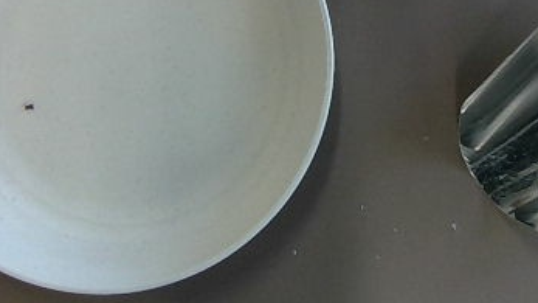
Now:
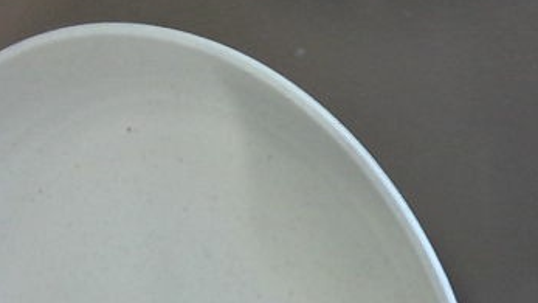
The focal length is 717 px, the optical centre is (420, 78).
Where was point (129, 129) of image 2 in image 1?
out of view
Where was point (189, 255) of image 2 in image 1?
out of view
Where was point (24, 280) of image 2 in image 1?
out of view
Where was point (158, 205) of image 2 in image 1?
out of view
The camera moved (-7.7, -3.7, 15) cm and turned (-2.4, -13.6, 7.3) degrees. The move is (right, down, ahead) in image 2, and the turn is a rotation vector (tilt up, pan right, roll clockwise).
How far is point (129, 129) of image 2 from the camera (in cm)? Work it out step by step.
In image 1: out of view, so can't triangulate
Depth ≈ 20.7 cm
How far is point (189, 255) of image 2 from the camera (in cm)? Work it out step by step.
In image 1: out of view, so can't triangulate
Depth ≈ 20.9 cm
